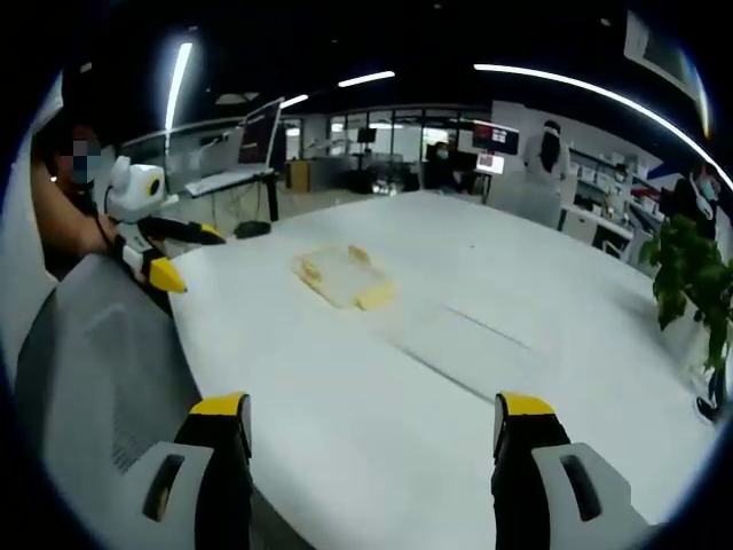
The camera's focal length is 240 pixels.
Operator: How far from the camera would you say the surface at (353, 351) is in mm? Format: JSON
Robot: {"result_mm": 262}
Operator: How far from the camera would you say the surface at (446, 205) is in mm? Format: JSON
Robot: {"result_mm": 947}
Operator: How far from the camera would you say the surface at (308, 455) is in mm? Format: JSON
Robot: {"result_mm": 154}
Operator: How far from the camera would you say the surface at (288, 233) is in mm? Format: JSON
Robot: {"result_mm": 590}
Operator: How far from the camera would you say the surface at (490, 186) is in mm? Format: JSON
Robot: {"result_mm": 2959}
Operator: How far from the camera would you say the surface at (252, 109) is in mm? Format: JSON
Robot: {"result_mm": 4238}
